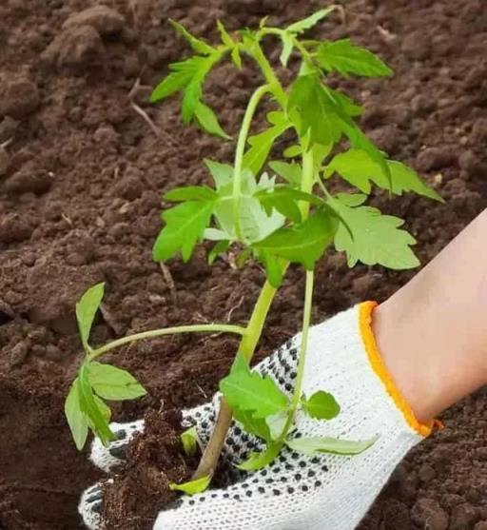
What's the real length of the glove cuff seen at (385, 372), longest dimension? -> 8.4 cm
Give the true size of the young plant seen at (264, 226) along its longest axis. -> 26.0 cm
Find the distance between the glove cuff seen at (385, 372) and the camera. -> 92.3 cm
